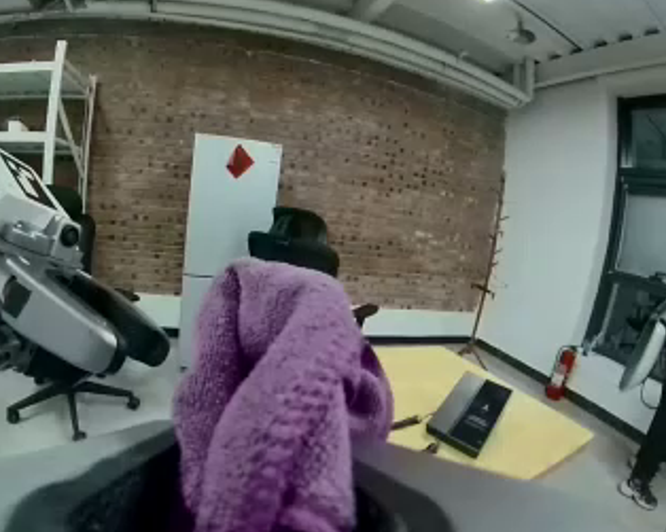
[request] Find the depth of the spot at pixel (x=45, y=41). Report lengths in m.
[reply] about 1.401 metres
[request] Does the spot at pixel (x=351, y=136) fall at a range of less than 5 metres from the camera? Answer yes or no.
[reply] yes
